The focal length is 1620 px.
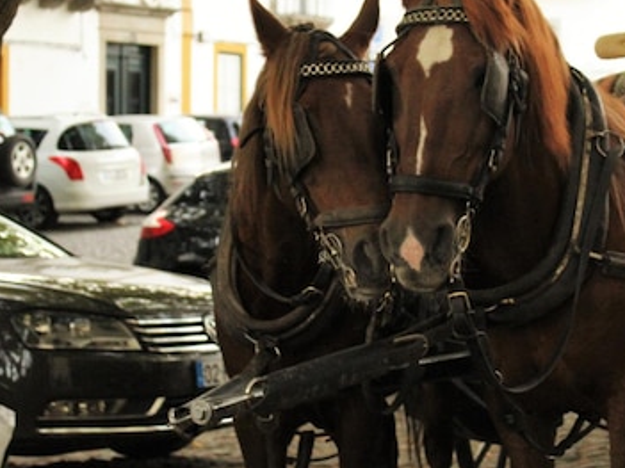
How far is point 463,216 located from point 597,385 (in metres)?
0.72

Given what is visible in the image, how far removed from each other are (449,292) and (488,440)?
1.88 m

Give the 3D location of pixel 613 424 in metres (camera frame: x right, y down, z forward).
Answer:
(0.81, 0.51, 4.35)

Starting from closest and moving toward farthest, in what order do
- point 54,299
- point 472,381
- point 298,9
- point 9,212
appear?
point 472,381 → point 54,299 → point 9,212 → point 298,9

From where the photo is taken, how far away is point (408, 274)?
3.90 m

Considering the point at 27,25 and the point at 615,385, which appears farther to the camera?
the point at 27,25

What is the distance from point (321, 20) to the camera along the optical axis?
3520 cm

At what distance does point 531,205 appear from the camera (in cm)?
437

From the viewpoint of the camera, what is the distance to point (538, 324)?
4.37 metres

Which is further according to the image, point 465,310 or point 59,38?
point 59,38

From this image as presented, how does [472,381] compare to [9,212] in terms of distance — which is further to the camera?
[9,212]

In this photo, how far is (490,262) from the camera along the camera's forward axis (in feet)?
14.5

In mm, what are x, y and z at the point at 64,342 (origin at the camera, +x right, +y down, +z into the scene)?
(-1120, 491, 7385)

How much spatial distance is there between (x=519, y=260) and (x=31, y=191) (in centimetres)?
1751

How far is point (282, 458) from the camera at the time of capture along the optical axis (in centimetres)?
497

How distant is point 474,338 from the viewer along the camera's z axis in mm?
4352

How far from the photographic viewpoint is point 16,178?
69.1 feet

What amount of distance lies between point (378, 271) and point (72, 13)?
84.3 feet

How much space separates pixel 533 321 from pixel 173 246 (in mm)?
8515

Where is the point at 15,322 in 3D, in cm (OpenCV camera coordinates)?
(-135, 40, 740)

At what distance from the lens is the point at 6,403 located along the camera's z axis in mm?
7286

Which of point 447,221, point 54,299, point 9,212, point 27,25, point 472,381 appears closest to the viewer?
point 447,221

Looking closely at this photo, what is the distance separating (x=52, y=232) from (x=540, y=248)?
18.9 m
